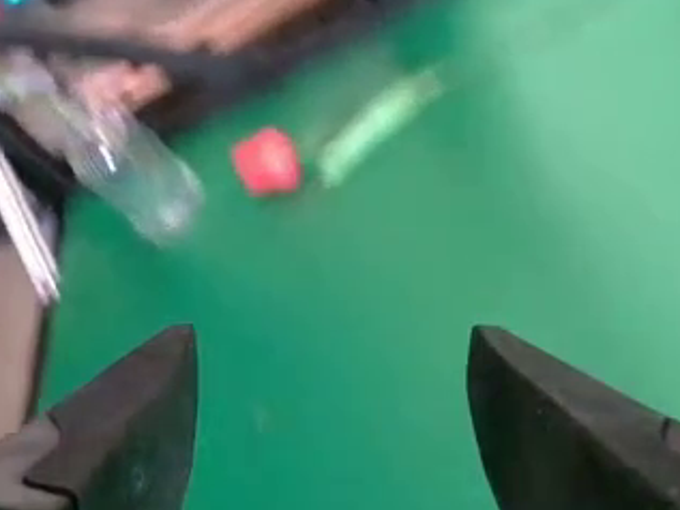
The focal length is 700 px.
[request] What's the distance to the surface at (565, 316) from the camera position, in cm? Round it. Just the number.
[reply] 36
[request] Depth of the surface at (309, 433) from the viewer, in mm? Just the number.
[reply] 386
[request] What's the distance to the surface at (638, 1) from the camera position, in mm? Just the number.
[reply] 448
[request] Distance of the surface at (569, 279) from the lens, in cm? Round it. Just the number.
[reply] 37
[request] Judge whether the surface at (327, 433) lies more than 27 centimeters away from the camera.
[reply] yes
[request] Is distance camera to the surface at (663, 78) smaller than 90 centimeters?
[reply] yes
